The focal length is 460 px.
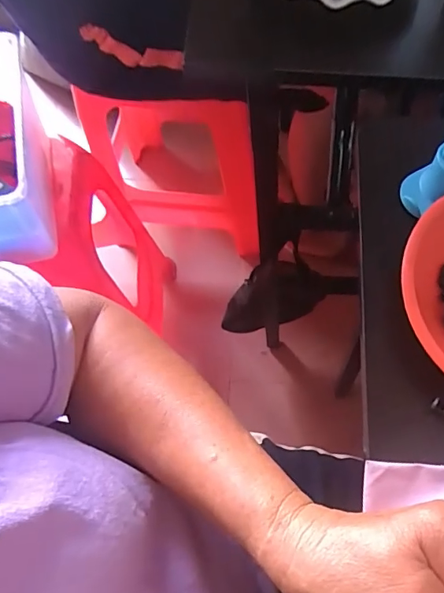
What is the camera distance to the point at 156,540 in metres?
0.27

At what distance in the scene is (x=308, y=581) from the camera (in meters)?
0.19

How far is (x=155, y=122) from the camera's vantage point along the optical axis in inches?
56.05

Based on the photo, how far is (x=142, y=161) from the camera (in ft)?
5.11

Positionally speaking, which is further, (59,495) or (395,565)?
(59,495)

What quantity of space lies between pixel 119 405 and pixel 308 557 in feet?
0.50

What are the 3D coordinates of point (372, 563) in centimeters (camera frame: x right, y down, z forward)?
(6.7, 11.9, 17.9)

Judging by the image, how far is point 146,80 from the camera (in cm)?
85.9

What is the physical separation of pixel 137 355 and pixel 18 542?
0.459 ft

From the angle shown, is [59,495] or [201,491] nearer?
[59,495]

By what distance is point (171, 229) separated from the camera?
4.138ft

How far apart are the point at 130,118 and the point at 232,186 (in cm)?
46.8

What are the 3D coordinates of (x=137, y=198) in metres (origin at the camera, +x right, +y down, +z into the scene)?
(-0.177, -0.212, 1.189)

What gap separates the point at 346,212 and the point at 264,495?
527 mm

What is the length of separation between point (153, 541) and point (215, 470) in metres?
0.06

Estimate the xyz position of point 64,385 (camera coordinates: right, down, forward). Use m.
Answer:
(-0.091, 0.059, 0.299)

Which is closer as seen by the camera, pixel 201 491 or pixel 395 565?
pixel 395 565

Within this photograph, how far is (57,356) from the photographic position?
292mm

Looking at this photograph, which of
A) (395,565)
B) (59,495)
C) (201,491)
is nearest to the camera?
(395,565)

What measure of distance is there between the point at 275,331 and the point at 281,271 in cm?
26.3

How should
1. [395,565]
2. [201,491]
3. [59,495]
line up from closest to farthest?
[395,565], [59,495], [201,491]

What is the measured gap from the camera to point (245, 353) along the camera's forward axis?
113.8 cm

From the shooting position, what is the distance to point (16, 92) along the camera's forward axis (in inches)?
30.93
